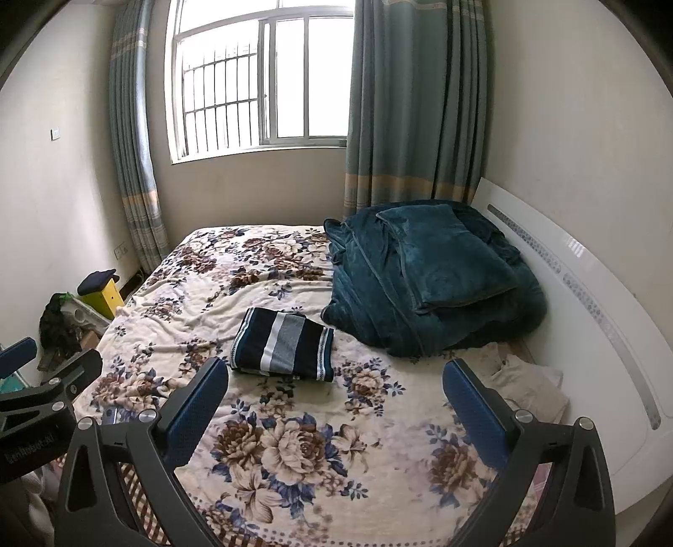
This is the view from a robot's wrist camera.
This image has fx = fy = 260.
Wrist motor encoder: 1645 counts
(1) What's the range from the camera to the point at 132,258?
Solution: 2036 mm
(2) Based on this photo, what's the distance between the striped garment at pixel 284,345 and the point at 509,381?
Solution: 808 mm
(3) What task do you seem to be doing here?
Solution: Probably tidying the bed
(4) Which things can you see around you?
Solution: I can see a bed with a floral cover and white headboard, a folded striped cloth, dark teal bedding, curtains, a barred window and some items piled by the wall.
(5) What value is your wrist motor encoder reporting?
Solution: 1645 counts
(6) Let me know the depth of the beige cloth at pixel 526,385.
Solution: 683 mm
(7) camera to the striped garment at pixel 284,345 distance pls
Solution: 850 mm
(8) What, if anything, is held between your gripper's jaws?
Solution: My gripper's jaws are open and don't seem to be holding anything.
